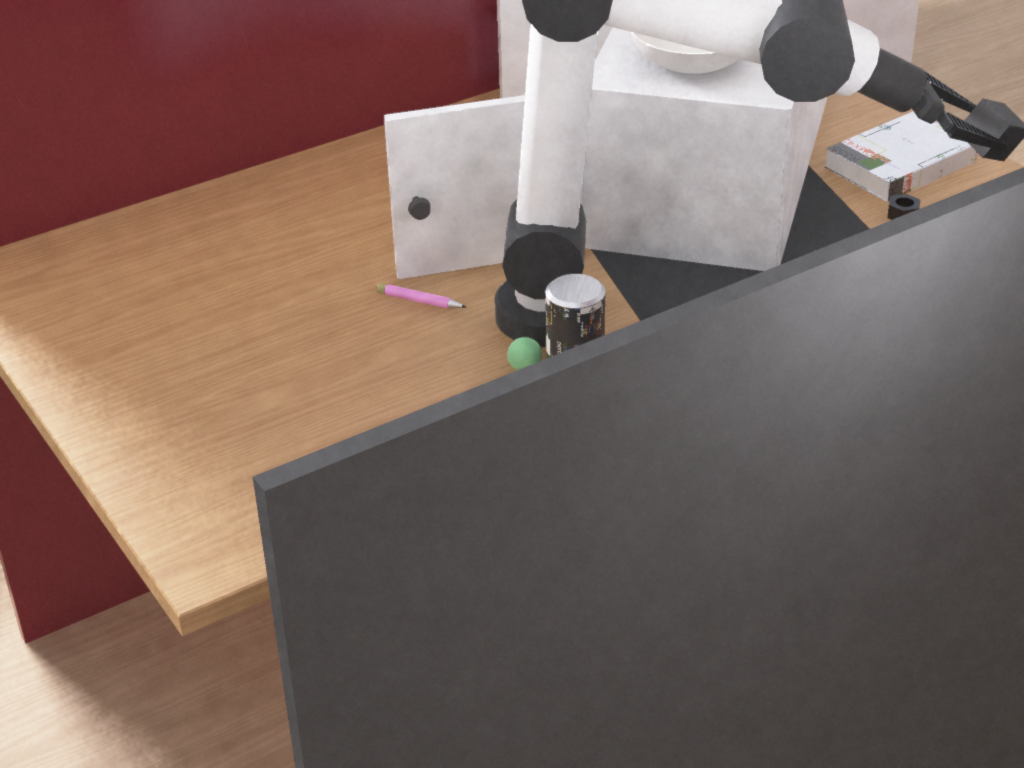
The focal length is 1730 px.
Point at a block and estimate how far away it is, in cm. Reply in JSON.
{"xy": [997, 127], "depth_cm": 185.8}
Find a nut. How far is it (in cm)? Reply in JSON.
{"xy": [902, 205], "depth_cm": 224.8}
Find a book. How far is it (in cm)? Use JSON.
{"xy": [898, 156], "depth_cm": 230.8}
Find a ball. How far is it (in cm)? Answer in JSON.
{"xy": [524, 353], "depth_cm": 196.0}
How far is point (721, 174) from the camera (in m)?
2.081
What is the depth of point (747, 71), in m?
2.089
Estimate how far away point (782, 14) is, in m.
1.720
